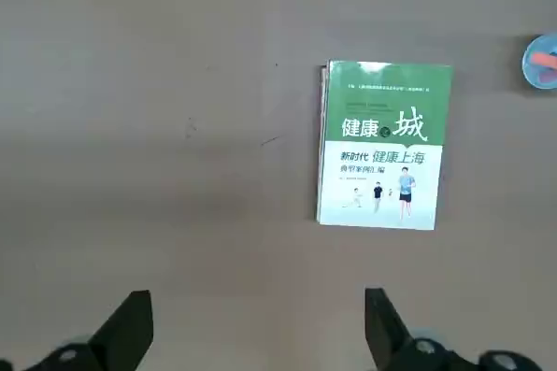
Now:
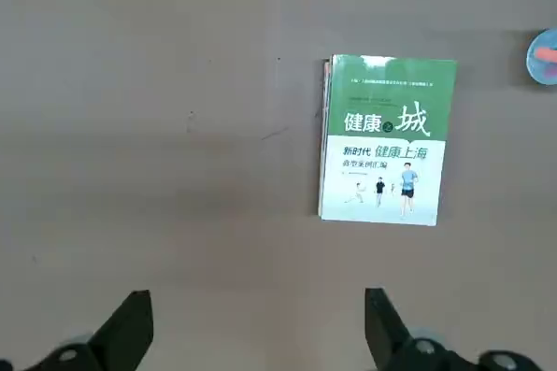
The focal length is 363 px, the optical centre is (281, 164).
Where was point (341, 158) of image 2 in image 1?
[339, 163]
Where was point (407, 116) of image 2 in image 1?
[405, 121]
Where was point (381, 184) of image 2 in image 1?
[379, 189]
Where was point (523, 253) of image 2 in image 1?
[522, 257]
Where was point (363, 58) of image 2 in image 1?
[359, 64]
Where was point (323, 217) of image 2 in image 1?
[322, 222]
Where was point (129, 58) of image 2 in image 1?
[128, 65]
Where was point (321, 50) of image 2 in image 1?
[319, 56]
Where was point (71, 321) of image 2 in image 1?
[70, 328]
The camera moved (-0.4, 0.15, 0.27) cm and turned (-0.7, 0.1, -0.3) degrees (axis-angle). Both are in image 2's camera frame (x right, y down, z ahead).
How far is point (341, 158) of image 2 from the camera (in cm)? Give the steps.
Same point in image 1: (339, 163)
Lens distortion: small
With the camera's turn undone = (339, 163) rotated by (0.7, -0.1, 0.3) degrees = (338, 159)
Parallax in x = 338 - 341 = -3 px, too small to triangulate
Depth by eye ≈ 52.6 cm
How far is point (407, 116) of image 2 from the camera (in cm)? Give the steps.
Same point in image 1: (405, 121)
Lens distortion: small
With the camera's turn undone = (405, 121) rotated by (0.7, -0.1, 0.3) degrees = (405, 117)
Parallax in x = 405 - 407 = -2 px, too small to triangulate
Depth by eye ≈ 51.5 cm
